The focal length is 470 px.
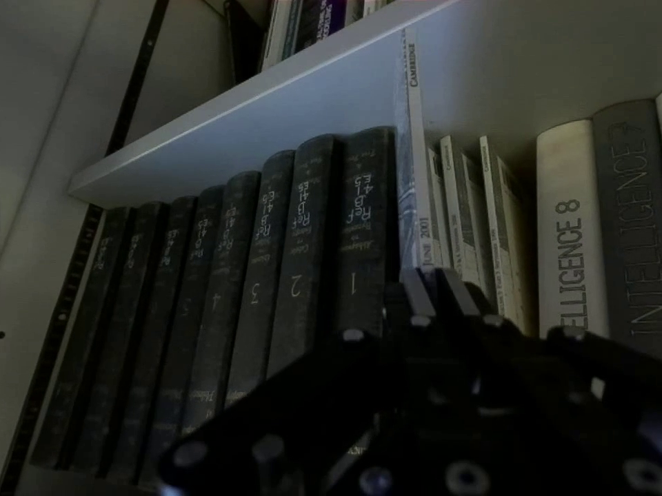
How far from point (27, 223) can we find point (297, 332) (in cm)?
37.0

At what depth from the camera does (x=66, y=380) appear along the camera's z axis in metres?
0.495

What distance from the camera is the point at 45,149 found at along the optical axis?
546 mm

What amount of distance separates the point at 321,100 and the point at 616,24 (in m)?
0.185

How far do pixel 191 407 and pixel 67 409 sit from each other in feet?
0.572

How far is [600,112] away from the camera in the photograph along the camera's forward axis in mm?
318

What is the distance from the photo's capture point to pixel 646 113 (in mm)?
299

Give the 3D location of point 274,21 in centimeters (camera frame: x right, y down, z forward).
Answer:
(-7.8, -31.2, 65.1)

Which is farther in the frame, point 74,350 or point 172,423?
point 74,350

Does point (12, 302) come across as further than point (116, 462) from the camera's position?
Yes

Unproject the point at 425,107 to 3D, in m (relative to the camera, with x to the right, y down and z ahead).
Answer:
(0.068, -0.101, 0.337)

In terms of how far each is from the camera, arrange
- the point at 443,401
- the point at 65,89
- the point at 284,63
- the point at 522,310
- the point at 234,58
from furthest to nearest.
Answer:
the point at 234,58 > the point at 65,89 > the point at 284,63 > the point at 522,310 > the point at 443,401

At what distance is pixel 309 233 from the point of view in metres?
0.353

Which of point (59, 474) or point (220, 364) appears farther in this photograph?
point (59, 474)

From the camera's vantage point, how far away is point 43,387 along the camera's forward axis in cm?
50.0

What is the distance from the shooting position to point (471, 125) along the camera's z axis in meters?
0.350

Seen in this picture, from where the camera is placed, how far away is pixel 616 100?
1.012ft

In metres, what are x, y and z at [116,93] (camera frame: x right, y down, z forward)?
(-0.276, -0.200, 0.616)

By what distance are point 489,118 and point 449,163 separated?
4.3cm

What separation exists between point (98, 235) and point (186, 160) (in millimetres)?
194

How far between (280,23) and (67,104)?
28.8 cm

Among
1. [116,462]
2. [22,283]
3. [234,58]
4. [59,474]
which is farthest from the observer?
[234,58]

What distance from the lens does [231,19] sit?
72.3 centimetres
